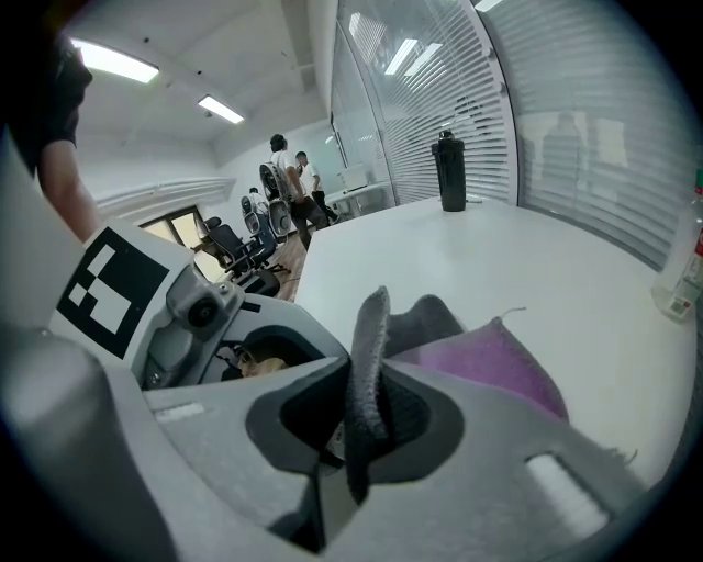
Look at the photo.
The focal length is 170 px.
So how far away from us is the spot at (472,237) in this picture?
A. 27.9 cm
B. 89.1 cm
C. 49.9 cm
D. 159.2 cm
A.
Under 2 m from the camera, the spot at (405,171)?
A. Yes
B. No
A.
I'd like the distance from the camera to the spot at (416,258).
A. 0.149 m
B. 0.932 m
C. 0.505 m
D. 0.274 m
D.
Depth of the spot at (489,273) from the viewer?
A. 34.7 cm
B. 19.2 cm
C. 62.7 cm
B.
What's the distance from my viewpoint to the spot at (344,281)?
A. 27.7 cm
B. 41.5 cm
A.
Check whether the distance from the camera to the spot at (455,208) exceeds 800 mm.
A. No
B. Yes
A.
